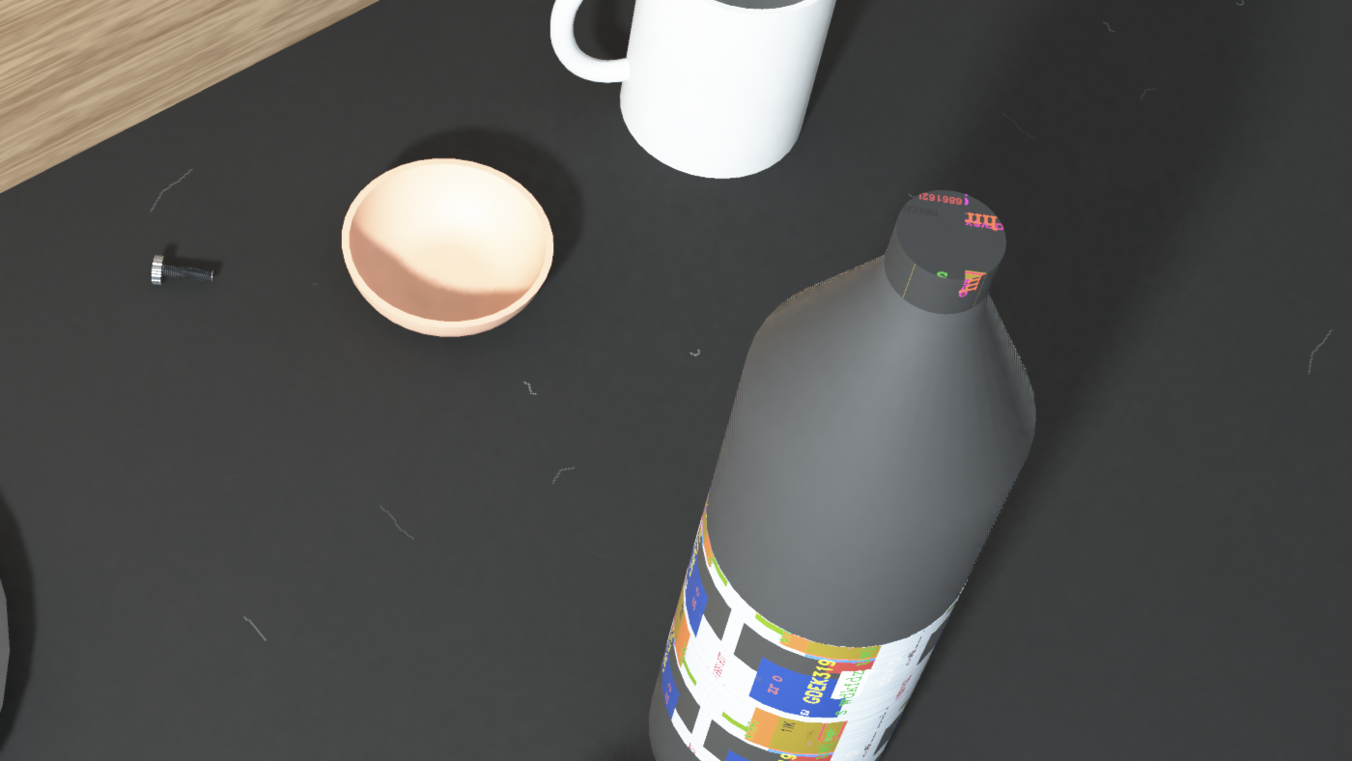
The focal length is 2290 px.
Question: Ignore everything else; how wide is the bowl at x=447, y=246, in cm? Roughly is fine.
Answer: 9

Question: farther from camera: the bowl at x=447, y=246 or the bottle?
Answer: bowl

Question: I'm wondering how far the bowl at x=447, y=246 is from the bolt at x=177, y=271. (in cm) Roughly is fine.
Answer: 11

